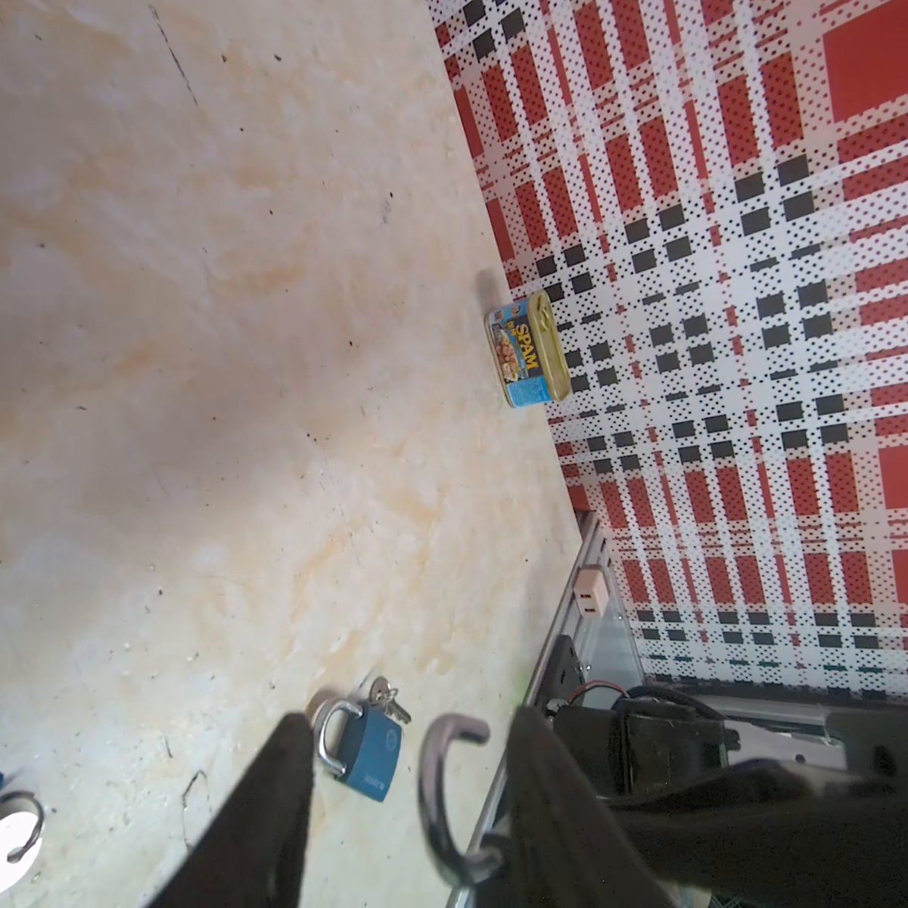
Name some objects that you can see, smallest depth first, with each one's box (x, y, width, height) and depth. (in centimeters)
1. blue padlock: [315, 698, 87, 104]; 27.1 cm
2. silver key: [369, 676, 43, 47]; 30.5 cm
3. spam can: [488, 291, 83, 116]; 48.2 cm

